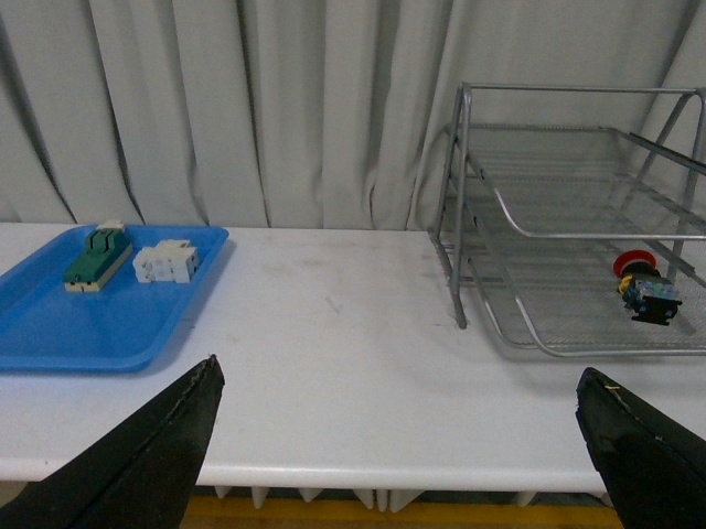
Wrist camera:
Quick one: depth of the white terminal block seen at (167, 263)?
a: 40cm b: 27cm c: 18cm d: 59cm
d
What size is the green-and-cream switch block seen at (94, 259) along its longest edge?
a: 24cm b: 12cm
b
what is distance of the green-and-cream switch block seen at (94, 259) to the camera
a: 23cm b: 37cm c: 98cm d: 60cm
d
